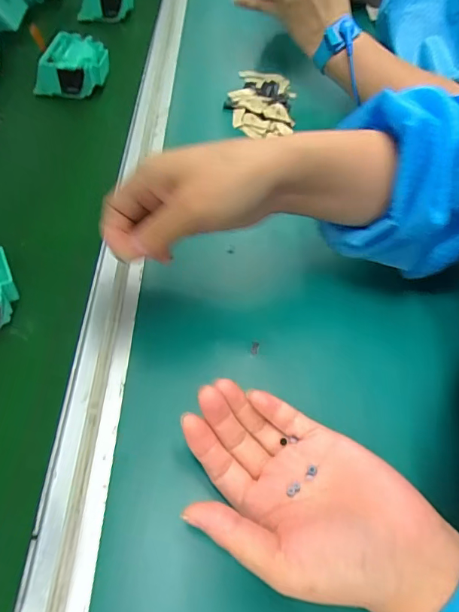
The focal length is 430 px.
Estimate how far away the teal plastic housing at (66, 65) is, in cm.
50.4
